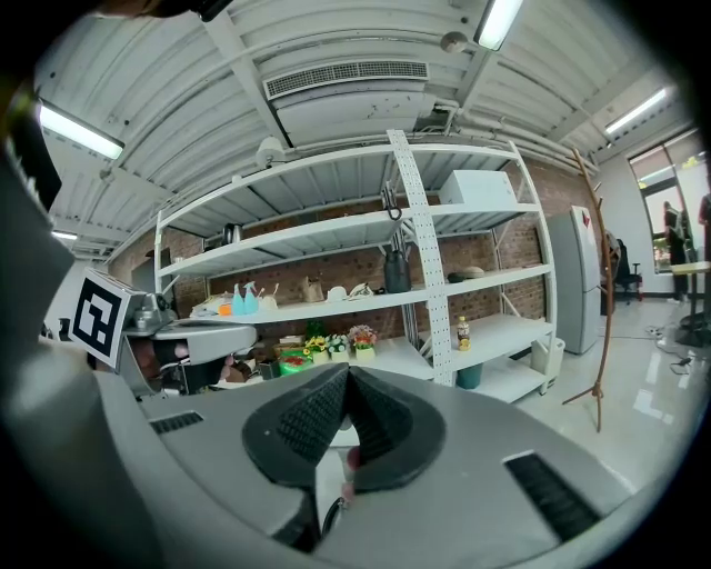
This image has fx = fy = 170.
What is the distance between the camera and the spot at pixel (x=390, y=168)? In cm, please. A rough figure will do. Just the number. 101
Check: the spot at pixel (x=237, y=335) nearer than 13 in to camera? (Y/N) Y
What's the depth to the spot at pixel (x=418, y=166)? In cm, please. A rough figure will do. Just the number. 98
